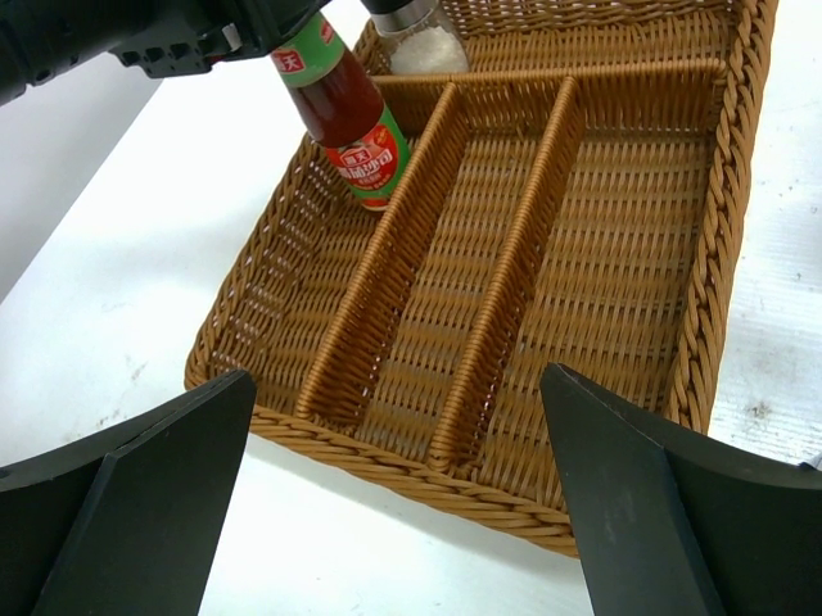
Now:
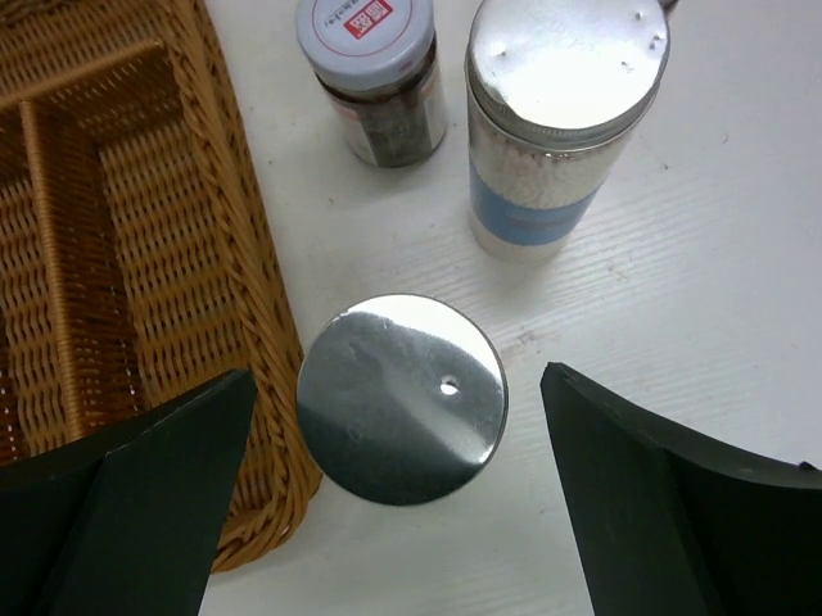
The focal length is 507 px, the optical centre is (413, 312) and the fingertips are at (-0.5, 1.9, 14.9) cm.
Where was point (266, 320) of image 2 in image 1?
[716, 345]
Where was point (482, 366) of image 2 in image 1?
out of view
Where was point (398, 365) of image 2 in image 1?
out of view
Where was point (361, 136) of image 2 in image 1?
out of view
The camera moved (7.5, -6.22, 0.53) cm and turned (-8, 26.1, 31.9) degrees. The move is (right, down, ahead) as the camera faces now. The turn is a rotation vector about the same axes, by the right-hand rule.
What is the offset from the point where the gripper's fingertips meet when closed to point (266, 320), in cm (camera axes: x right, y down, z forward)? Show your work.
Match in image 1: (716, 345)
Lens distortion: small
Without the rotation = (716, 345) rotated by (8, -26.1, -31.9) degrees = (425, 190)
Shift in x = 425 − 266 = 159 px
Pixels from centre = 425 − 413 = 12 px
Depth = (focal length × move right − pixels from centre × move ahead) / shift = (507 × 7.5 − 12 × 0.53) / 159 = (3802.5 − 6.36) / 159 = 3796.14 / 159 = 23.9 cm
Right of the camera = (x − centre x) × depth / focal length = (266 − 413) × 23.9 / 507 = -6.9 cm
Down from the camera = (y − centre y) × depth / focal length = (320 − 312) × 23.9 / 507 = 0.4 cm
From the fingertips = (right, down, depth) − fingertips = (-6.9, 0.4, 23.9) − (-0.5, 1.9, 14.9) = (-6.4, -1.5, 9.0) cm
Would the fingertips close on that exact spot? no
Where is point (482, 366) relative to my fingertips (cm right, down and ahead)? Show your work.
Match in image 1: out of view, so can't triangulate
Depth ≈ 13.0 cm
Right of the camera = (x − centre x) × depth / focal length = (482 − 413) × 13.0 / 507 = 1.8 cm
Down from the camera = (y − centre y) × depth / focal length = (366 − 312) × 13.0 / 507 = 1.4 cm
From the fingertips = (right, down, depth) − fingertips = (1.8, 1.4, 13.0) − (-0.5, 1.9, 14.9) = (2.3, -0.5, -1.9) cm
Would the fingertips close on that exact spot? maybe
